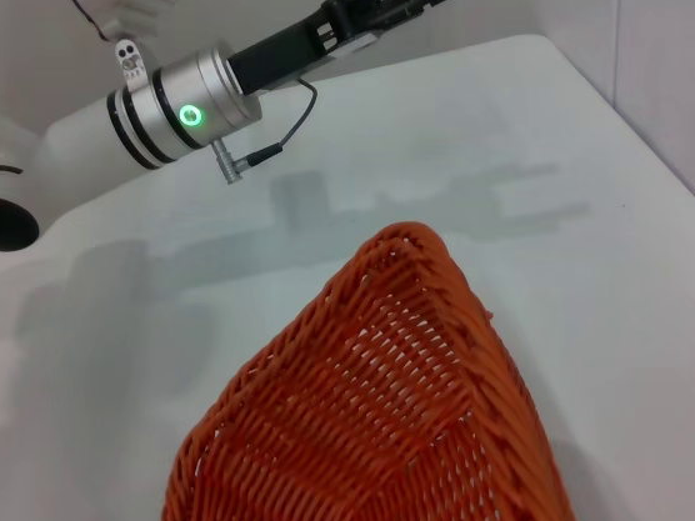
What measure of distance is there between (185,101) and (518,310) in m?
0.288

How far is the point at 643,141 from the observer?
69.3 centimetres

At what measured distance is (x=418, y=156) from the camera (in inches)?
29.65

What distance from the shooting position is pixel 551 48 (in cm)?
87.5

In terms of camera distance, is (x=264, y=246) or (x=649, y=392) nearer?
(x=649, y=392)

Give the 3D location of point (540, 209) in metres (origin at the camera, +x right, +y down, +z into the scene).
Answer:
(0.165, -0.044, 0.644)

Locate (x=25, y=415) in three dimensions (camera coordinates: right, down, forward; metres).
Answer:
(-0.246, 0.119, 0.589)

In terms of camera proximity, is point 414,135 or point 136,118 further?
point 414,135

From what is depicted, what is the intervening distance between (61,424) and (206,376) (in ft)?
0.365

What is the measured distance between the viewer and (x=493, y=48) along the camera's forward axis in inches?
35.66

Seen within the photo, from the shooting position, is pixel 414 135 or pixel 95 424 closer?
pixel 95 424

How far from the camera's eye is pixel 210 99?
1.826 feet

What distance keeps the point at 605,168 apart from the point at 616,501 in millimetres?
334

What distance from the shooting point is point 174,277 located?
2.253 feet

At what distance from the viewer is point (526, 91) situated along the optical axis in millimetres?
804

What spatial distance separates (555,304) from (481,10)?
49.4 cm

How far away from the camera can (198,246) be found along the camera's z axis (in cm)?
71.7
